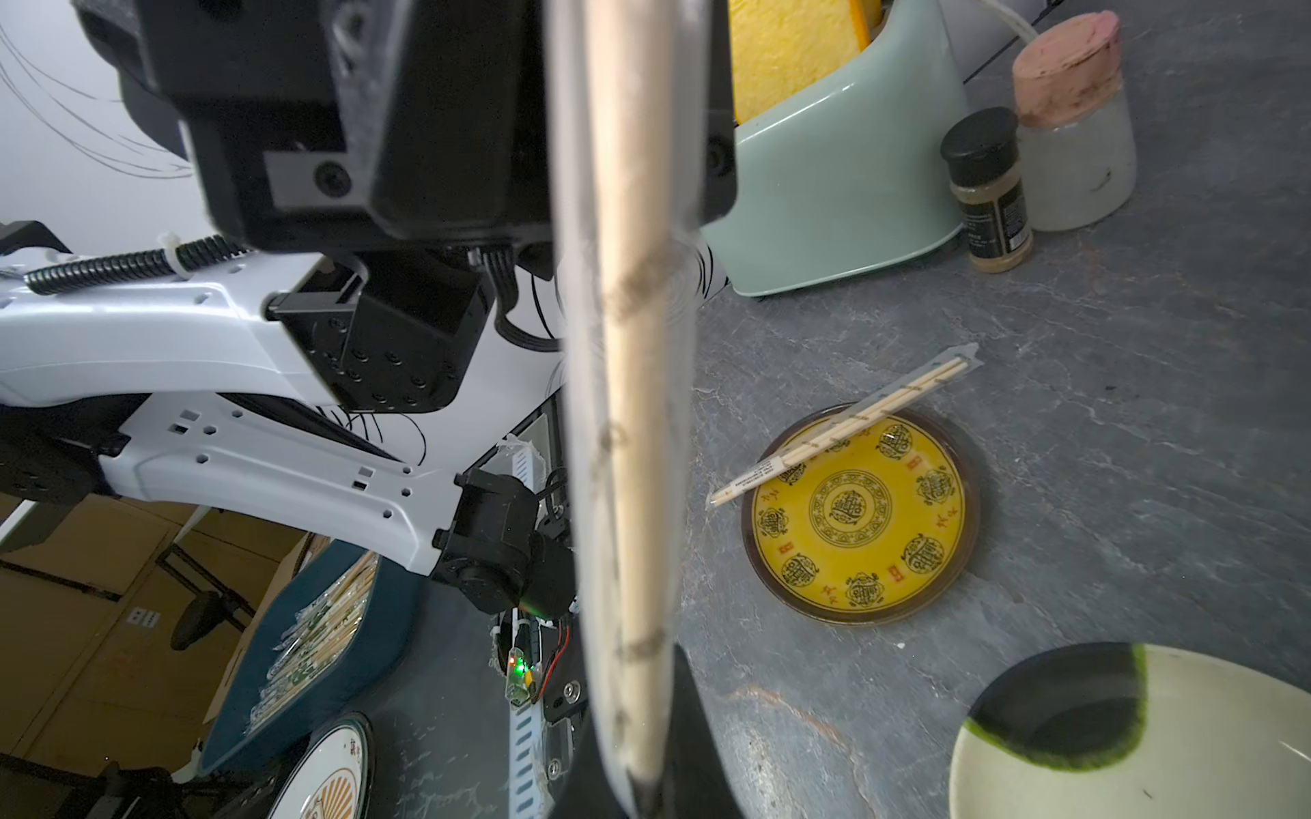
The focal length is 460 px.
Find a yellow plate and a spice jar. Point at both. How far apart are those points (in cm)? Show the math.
Yellow plate: at (862, 527), depth ≈ 30.6 cm
Spice jar: at (980, 151), depth ≈ 28.7 cm
Offset in the image plane ≈ 23.3 cm
Depth offset = 30.6 - 28.7 = 1.9 cm
Straight-line distance = sqrt(offset in the image plane^2 + depth offset^2) = sqrt(23.3^2 + 1.9^2) = 23.4 cm
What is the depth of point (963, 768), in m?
0.208
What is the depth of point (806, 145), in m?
0.343
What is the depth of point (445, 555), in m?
0.331
